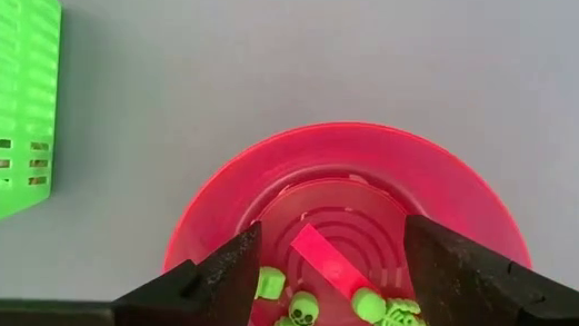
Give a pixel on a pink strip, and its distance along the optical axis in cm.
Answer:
[325, 259], 15.2 cm

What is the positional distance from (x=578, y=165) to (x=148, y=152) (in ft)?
0.623

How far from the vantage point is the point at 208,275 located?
6.7cm

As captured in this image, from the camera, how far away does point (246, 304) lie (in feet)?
0.278

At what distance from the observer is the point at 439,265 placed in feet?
0.266

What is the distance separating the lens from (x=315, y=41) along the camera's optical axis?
0.159 metres

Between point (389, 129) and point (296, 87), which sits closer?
point (389, 129)

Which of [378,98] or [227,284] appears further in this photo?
[378,98]

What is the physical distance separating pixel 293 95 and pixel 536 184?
113mm

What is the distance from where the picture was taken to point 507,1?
157mm

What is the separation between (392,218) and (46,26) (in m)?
0.164

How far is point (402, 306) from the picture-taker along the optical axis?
0.457 feet

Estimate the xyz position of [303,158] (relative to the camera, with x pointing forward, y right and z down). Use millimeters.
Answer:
(143, 6, -2)

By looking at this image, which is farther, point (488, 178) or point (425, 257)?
point (488, 178)

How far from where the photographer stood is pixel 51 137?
0.518ft

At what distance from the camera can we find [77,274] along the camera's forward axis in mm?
162

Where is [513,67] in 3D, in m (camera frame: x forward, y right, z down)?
(0.157, 0.099, -0.042)

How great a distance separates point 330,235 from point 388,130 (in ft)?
0.201

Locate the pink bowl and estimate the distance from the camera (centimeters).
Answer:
[345, 177], 15.0 centimeters
